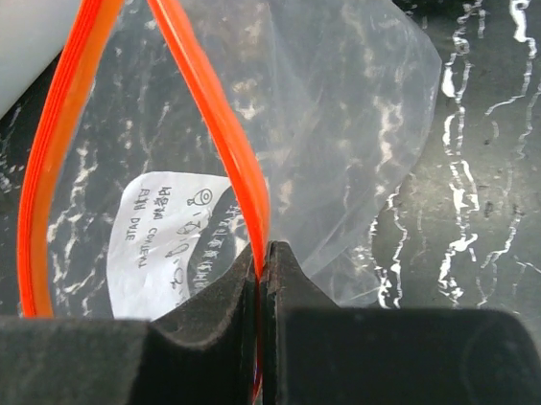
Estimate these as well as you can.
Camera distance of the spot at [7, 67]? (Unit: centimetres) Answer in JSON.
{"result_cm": 42.6}
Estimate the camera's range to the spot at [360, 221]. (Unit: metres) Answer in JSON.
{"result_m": 0.367}
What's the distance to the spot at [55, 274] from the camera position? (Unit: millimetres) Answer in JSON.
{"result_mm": 451}
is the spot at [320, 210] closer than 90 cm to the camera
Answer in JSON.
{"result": true}
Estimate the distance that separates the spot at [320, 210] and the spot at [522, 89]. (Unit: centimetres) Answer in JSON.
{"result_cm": 19.8}
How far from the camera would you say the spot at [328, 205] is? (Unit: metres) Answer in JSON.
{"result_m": 0.376}
